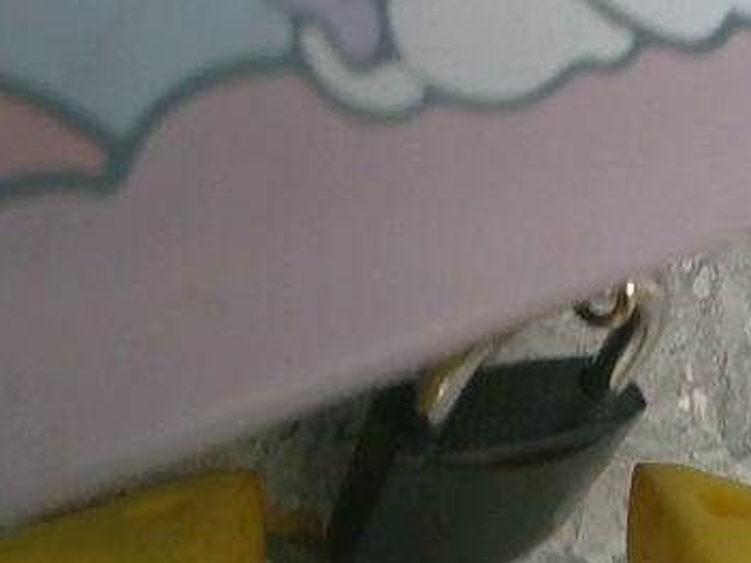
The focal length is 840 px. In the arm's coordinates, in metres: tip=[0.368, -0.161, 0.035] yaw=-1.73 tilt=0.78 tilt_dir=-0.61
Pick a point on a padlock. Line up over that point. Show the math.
Padlock: pixel (485, 465)
Going straight down, the gripper lands at: (442, 514)
Gap right in the image ≈ 0.001 m
Gap up in the image ≈ 0.006 m
Image right, in the arm's axes = (cos(yaw), sin(yaw)) = (cos(-1.73), sin(-1.73)) = (-0.159, -0.987)
Image up, in the arm's axes = (-sin(yaw), cos(yaw)) = (0.987, -0.159)
Move = gap right × image right + gap up × image up = 0.001 × (-0.159, -0.987) + 0.006 × (0.987, -0.159) = (0.006, -0.002) m
Target = tip + move = (0.368, -0.161) + (0.006, -0.002) = (0.374, -0.163) m
Distance to move = √(0.006² + (-0.002)²) = 0.006 m
Lined up before the move (within 0.02 m)? 0.006 < 0.02, so yes
